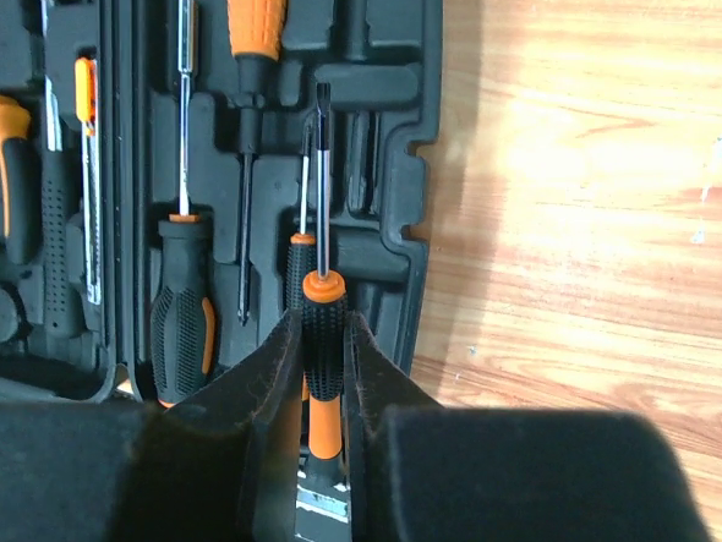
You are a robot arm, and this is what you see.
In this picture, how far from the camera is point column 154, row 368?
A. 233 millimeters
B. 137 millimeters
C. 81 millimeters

A

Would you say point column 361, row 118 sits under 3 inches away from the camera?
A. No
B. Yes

A

